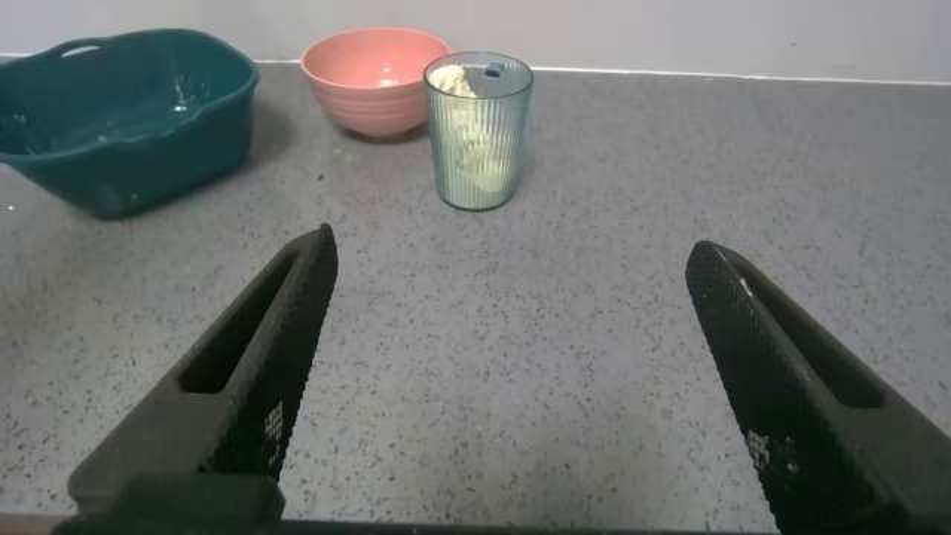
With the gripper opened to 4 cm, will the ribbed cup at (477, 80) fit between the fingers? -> no
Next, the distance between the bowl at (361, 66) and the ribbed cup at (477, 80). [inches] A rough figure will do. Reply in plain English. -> Straight-line distance, the bowl at (361, 66) to the ribbed cup at (477, 80): 7 in.
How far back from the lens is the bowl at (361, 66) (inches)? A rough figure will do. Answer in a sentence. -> Relative to the camera, the bowl at (361, 66) sits at a depth of 21 in.
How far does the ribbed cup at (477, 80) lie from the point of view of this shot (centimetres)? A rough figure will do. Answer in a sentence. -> From where the picture was taken, the ribbed cup at (477, 80) is about 41 cm away.
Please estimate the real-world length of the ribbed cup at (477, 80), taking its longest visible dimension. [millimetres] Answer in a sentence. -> The overall length of the ribbed cup at (477, 80) works out to 131 mm.
